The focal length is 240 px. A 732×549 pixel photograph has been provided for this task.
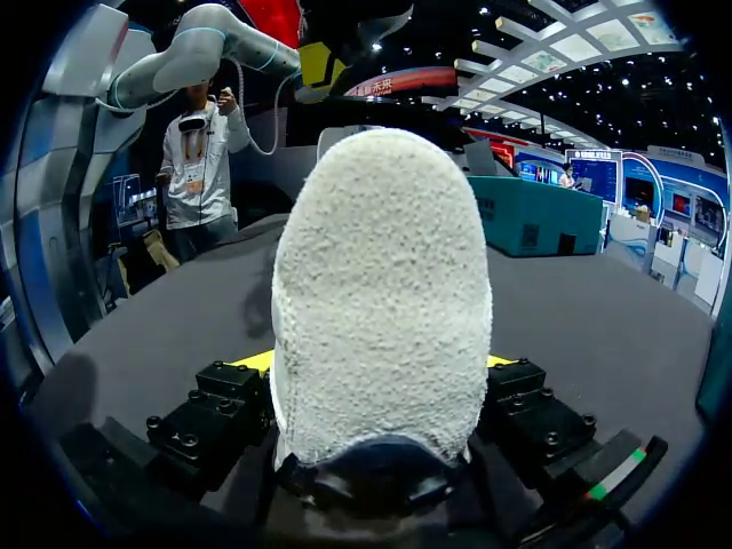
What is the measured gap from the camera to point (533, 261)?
0.364 metres

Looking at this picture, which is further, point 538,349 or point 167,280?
point 167,280

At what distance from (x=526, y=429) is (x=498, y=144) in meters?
6.398

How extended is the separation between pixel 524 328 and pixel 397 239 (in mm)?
203

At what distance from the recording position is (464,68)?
12.305ft

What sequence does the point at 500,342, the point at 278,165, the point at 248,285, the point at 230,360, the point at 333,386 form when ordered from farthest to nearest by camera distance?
the point at 278,165
the point at 248,285
the point at 500,342
the point at 230,360
the point at 333,386

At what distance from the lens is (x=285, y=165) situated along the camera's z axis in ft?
7.755

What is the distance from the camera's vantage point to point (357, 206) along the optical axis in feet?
0.174

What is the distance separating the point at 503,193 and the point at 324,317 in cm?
45.0

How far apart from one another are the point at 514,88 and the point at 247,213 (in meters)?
6.341

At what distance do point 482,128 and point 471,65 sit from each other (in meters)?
1.673

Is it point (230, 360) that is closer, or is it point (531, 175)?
point (230, 360)

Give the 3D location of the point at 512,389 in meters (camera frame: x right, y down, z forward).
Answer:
(0.047, 0.042, 0.063)

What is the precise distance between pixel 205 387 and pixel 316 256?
0.062m

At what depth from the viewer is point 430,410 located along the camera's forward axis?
5.0 cm

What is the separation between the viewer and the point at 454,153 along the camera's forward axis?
2414 millimetres

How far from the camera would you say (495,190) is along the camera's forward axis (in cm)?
42.0

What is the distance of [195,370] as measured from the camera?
13.5 cm

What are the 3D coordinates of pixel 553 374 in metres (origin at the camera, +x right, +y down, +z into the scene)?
(0.134, 0.082, 0.127)

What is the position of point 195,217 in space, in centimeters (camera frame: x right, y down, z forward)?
(-90.8, -23.4, 99.5)

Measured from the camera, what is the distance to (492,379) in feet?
0.231

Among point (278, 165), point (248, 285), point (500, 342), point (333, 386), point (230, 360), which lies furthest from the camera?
point (278, 165)

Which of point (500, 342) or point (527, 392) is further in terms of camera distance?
point (500, 342)
